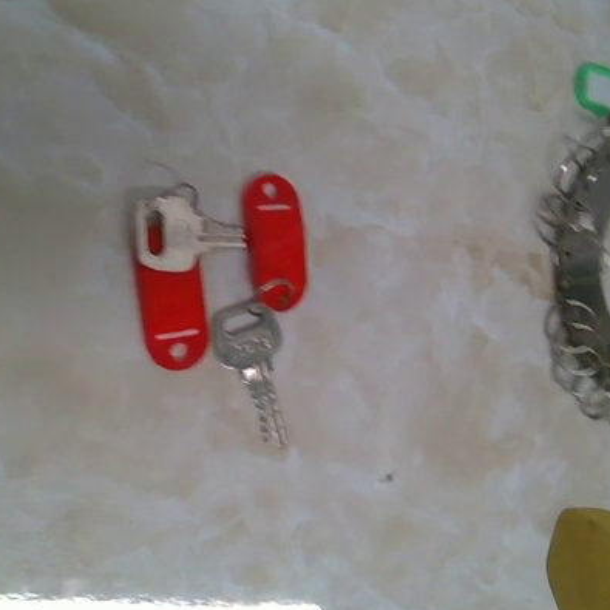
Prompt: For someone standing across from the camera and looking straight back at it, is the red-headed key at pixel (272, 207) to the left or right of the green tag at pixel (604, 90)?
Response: right

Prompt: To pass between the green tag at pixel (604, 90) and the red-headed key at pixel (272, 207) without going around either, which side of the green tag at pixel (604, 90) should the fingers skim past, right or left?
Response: left

